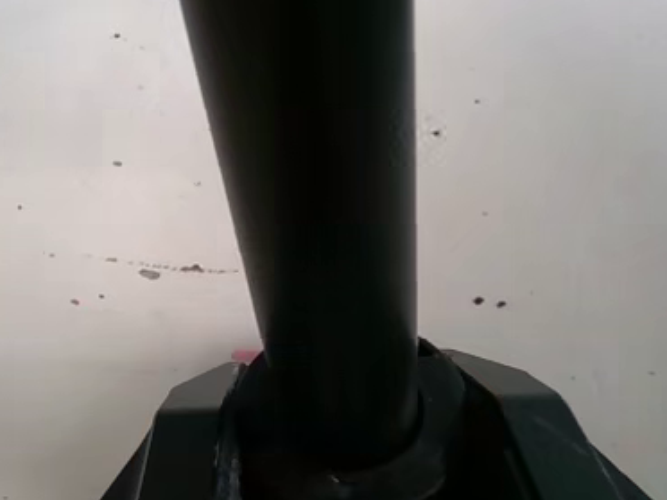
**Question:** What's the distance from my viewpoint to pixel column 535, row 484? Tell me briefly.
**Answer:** Roughly 7 centimetres from the viewpoint.

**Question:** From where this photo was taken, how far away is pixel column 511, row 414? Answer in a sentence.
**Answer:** The depth is 7 centimetres.

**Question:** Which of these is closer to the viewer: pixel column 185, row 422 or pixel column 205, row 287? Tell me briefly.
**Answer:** Pixel column 185, row 422, I think.

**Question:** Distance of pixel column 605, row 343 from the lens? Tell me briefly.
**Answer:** Approximately 13 centimetres.

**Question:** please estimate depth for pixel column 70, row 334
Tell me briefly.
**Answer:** Somewhere near 13 centimetres.

